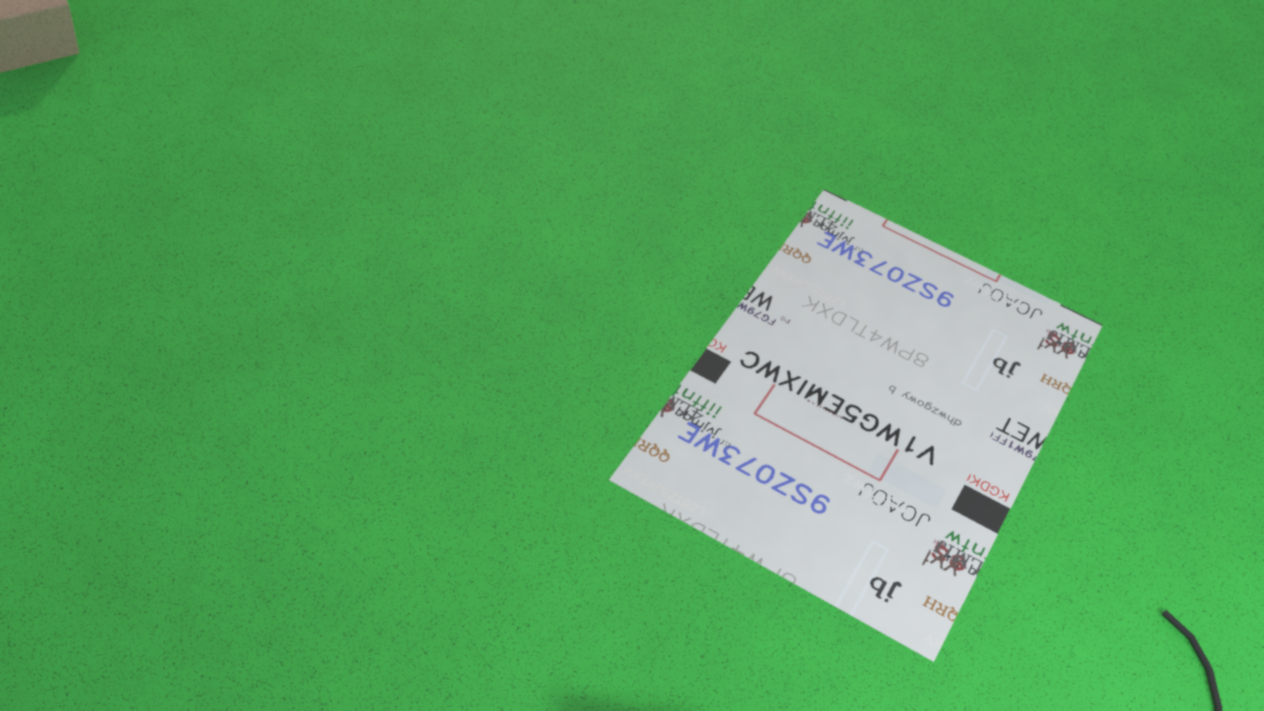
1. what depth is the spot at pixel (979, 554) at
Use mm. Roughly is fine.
868 mm
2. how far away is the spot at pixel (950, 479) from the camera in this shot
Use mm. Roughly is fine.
899 mm
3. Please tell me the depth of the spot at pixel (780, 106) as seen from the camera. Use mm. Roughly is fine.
1092 mm
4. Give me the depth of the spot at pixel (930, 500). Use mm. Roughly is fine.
888 mm
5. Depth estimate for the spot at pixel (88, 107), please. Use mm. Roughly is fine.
1006 mm
